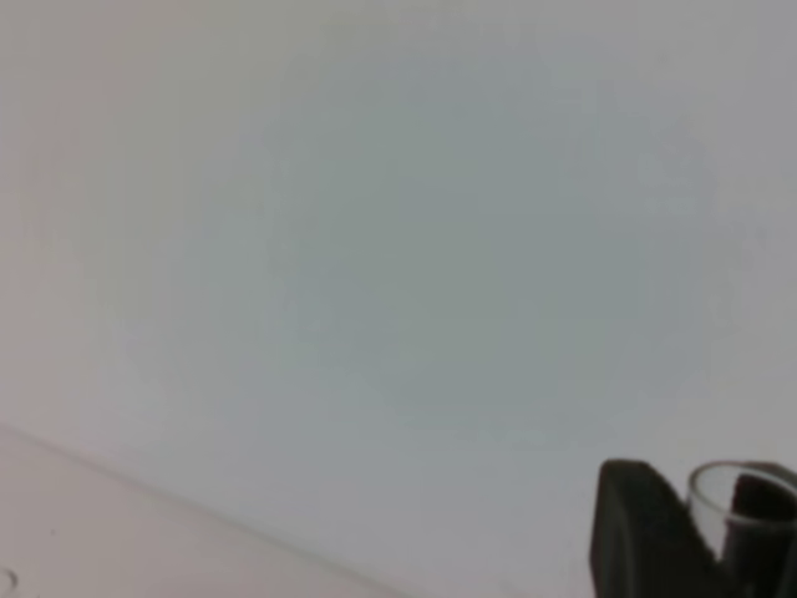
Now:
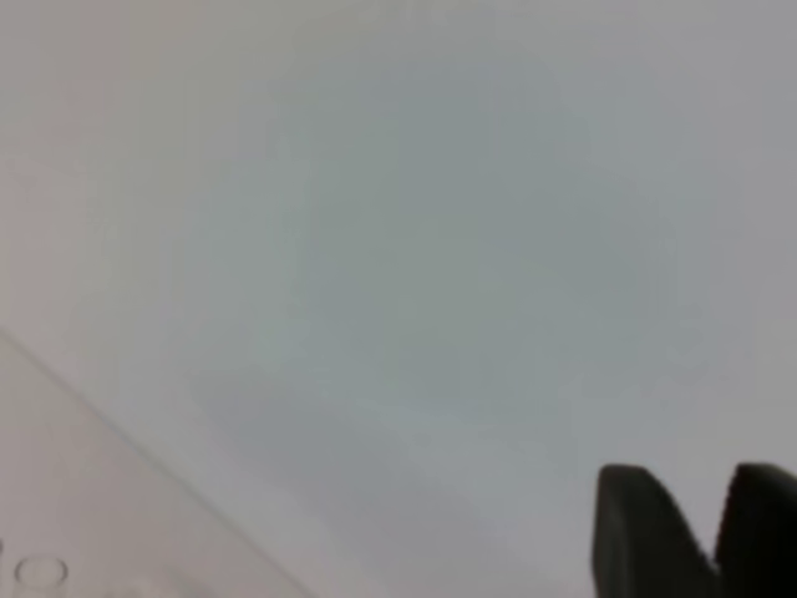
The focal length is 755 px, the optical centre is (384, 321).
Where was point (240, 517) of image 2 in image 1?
[287, 530]
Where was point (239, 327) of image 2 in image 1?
[221, 303]
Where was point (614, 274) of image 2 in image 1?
[644, 37]
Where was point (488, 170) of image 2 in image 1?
out of view
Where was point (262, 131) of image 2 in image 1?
[177, 56]
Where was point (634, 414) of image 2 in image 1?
[724, 210]
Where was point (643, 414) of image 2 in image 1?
[735, 206]
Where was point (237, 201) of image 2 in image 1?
[175, 153]
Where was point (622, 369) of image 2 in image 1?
[690, 158]
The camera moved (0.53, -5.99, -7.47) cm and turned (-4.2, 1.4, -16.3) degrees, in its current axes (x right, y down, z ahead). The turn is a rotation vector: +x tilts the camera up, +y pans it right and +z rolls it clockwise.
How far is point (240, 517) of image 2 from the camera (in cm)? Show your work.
Match in image 1: (287, 530)
Lens distortion: small
Without the rotation = (287, 530) rotated by (4.2, -1.4, 16.3) degrees = (224, 435)
Parallax in y = 435 - 517 = -82 px
Pixels from centre = 435 - 321 = 114 px
Depth = (focal length · move down - pixels from centre · move ahead) / parallax = (755 · (-5.99) - 114 · (-7.47)) / (-82) = (-4522.45 - (-851.58)) / (-82) = -3670.87 / (-82) = 44.8 cm
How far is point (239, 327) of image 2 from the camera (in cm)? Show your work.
Match in image 1: (221, 303)
Lens distortion: small
Without the rotation = (221, 303) rotated by (4.2, -1.4, 16.3) degrees = (220, 200)
Parallax in y = 200 - 327 = -127 px
Pixels from centre = 200 - 321 = -121 px
Depth = (focal length · move down - pixels from centre · move ahead) / parallax = (755 · (-5.99) - (-121) · (-7.47)) / (-127) = (-4522.45 - 903.87) / (-127) = -5426.32 / (-127) = 42.7 cm
